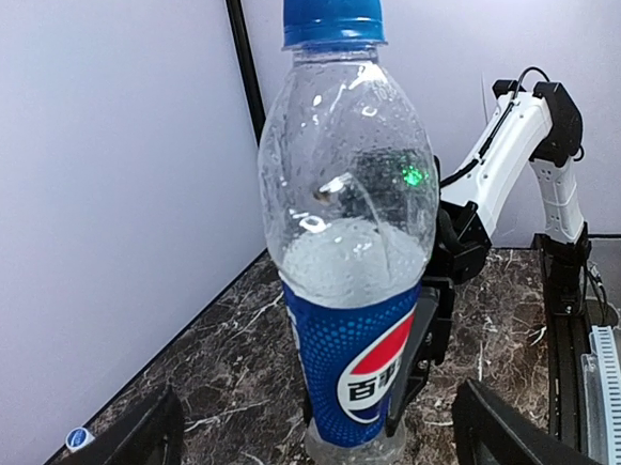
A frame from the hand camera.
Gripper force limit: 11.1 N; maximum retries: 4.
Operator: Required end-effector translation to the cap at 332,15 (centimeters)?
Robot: 0.4cm to the right, 10.0cm up, 5.6cm forward
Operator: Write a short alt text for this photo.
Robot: Robot arm gripping a Pepsi bottle
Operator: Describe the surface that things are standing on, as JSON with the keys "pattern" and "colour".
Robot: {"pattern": "marbled with pale veins", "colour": "dark brown"}
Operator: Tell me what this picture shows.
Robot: A partly filled clear plastic bottle with a blue cap and a blue Pepsi label is held by the black gripper of a white and black robot arm, above a dark marbled surface with pale walls behind.
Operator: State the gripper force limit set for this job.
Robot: The gripper force limit is 11.1 N.
